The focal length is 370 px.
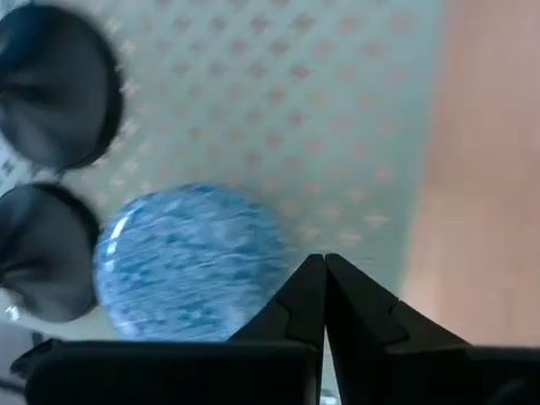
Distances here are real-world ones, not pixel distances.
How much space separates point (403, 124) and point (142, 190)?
0.356 ft

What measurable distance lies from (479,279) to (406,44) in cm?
19.3

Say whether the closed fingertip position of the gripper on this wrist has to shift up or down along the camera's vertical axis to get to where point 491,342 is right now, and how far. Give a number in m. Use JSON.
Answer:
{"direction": "down", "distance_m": 0.079}

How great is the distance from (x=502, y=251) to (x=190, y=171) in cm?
21.1

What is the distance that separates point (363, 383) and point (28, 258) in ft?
0.505

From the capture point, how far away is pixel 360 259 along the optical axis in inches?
5.14

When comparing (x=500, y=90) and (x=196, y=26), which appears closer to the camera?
(x=196, y=26)

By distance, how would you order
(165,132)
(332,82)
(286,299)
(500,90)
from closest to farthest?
(286,299) < (332,82) < (165,132) < (500,90)

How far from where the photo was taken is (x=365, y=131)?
0.123m

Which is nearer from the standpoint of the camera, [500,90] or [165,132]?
[165,132]

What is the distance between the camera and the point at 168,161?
0.499 ft

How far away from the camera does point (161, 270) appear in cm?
12.7

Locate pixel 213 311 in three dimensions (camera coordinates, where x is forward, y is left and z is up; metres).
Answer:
(0.127, 0.020, -0.038)

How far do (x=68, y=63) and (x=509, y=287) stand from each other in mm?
279

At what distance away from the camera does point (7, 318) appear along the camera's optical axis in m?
0.207

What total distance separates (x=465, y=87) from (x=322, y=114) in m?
0.153

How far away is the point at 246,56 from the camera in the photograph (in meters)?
0.133

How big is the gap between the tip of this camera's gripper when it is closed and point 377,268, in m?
0.031

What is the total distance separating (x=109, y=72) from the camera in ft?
0.485

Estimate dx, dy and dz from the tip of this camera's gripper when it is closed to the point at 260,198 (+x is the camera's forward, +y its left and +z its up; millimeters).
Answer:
(32, 19, 22)

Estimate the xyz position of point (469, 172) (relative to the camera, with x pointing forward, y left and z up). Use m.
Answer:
(0.234, -0.132, 0.020)

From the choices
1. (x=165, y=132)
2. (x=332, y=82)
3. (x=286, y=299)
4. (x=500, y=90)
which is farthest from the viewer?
(x=500, y=90)

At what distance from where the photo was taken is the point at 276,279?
130mm

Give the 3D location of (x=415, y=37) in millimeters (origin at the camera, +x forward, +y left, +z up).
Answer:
(113, -46, 52)

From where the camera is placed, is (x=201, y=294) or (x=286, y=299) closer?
(x=286, y=299)

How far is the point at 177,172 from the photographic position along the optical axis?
15.1 cm

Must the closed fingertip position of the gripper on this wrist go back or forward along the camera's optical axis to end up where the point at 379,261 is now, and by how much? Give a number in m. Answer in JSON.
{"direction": "forward", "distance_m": 0.020}
